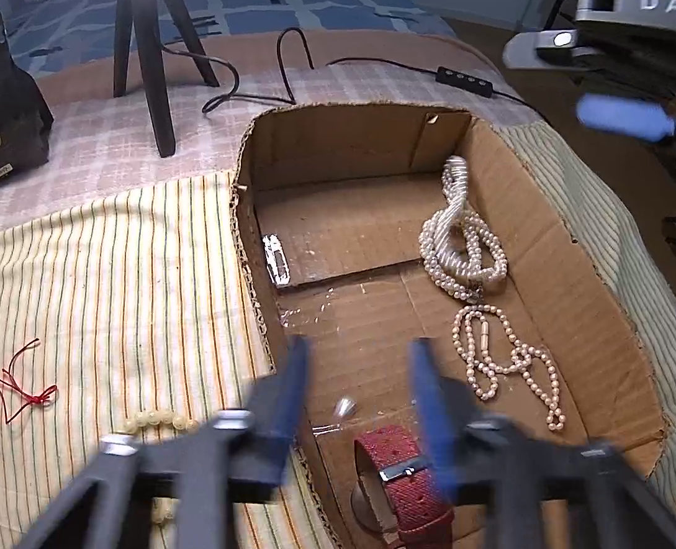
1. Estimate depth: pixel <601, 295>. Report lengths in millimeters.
177
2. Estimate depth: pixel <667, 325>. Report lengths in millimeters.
244
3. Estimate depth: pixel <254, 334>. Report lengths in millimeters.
205
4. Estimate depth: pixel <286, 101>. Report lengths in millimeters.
326
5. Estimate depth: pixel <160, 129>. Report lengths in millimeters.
274
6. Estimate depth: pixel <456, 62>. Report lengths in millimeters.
438
